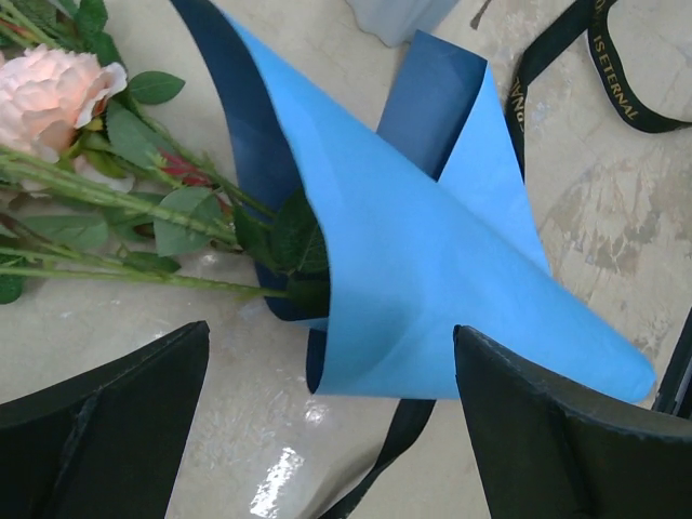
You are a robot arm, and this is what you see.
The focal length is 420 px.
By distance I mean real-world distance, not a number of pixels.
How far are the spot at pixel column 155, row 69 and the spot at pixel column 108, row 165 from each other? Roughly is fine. About 8 centimeters.
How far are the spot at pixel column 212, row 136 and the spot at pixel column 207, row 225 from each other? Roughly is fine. About 8 centimeters.
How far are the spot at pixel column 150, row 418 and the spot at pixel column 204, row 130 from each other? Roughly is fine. About 21 centimeters.
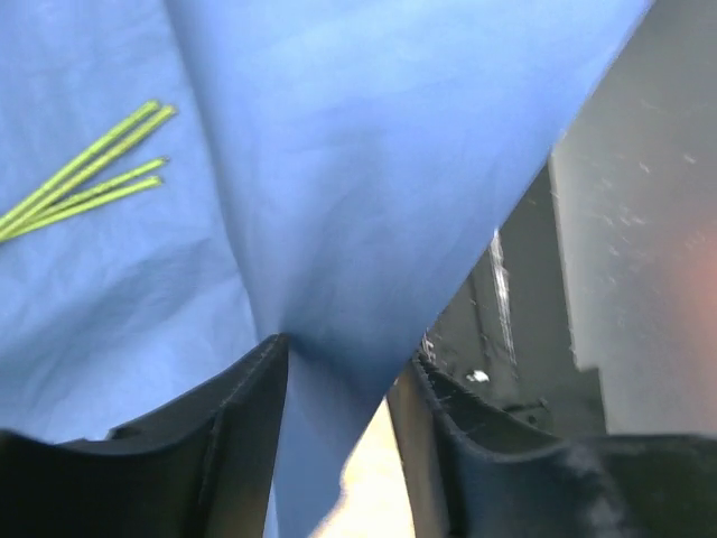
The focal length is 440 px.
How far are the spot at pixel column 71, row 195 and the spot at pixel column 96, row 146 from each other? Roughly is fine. About 4 centimeters.
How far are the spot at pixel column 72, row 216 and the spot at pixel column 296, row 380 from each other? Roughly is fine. About 22 centimeters.
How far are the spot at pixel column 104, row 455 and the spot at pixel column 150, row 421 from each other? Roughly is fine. About 4 centimeters.
